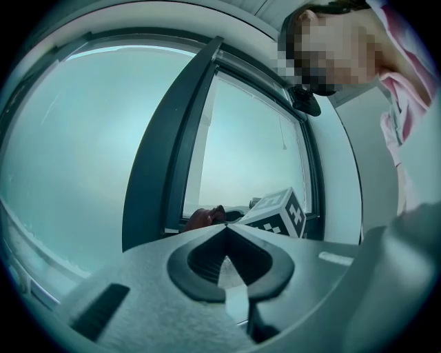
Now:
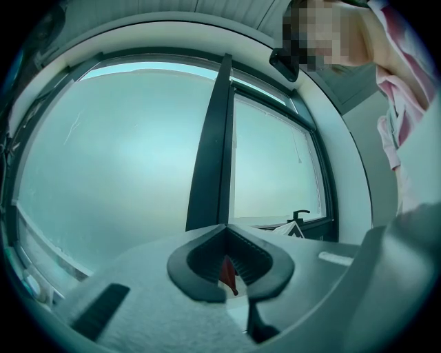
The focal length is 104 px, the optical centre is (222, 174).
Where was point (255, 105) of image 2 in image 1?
[240, 86]
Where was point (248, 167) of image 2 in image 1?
[222, 149]
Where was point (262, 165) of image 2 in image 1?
[240, 149]
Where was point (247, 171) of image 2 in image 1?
[219, 153]
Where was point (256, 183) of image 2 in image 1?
[230, 168]
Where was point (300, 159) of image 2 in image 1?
[286, 148]
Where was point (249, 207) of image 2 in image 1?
[219, 196]
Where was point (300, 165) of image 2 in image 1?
[285, 155]
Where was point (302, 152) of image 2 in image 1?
[290, 141]
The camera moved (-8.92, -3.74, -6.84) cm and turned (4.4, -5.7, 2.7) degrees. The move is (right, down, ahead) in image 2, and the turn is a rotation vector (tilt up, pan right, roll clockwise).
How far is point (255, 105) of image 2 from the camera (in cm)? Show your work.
Same point in image 1: (240, 86)
Lens distortion: too large to triangulate
Depth by eye ≈ 62.8 cm
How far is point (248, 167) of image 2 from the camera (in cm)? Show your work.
Same point in image 1: (222, 149)
Lens distortion: small
Corrected for the turn = (222, 149) rotated by (-4.4, 5.7, -2.7) degrees = (231, 157)
Shift in x = 231 − 248 = -17 px
Pixels from centre = 231 − 222 = 9 px
Depth = (focal length × move right − pixels from centre × move ahead) / shift = (104 × (-8.92) − 9 × (-6.84)) / (-17) = (-927.68 − (-61.56)) / (-17) = -866.12 / (-17) = 50.9 cm
